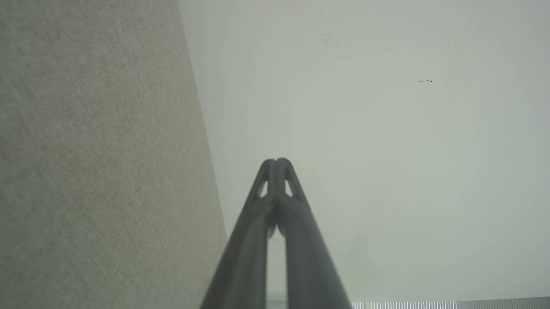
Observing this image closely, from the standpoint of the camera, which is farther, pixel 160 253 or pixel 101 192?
pixel 160 253

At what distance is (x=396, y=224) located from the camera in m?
0.84

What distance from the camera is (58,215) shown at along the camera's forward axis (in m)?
0.15

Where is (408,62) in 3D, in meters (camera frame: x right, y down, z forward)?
(0.321, -0.222, 0.545)

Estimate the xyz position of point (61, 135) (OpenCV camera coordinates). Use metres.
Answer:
(-0.134, -0.012, 0.148)

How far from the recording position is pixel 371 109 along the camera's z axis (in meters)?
0.62

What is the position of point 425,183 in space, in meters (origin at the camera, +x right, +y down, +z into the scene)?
(0.490, 0.094, 0.750)

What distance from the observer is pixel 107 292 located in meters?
0.19

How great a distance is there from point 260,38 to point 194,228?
0.41 meters

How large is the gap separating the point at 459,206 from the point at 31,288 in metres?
1.03

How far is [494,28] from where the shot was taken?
0.49m

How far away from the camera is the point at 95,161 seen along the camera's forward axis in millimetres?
175

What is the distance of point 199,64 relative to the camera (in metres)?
0.56

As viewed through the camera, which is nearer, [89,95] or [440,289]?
[89,95]

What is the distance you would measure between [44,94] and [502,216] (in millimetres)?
1201

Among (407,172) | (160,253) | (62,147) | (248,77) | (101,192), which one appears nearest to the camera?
(62,147)

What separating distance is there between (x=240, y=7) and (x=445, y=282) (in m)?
1.20

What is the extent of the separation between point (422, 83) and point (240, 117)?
47.5cm

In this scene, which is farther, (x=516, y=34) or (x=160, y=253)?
(x=516, y=34)

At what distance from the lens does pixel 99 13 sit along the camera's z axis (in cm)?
17.4

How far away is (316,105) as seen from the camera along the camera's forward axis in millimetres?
612

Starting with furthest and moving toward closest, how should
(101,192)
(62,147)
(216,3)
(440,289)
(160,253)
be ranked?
1. (440,289)
2. (216,3)
3. (160,253)
4. (101,192)
5. (62,147)

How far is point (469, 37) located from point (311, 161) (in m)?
0.50
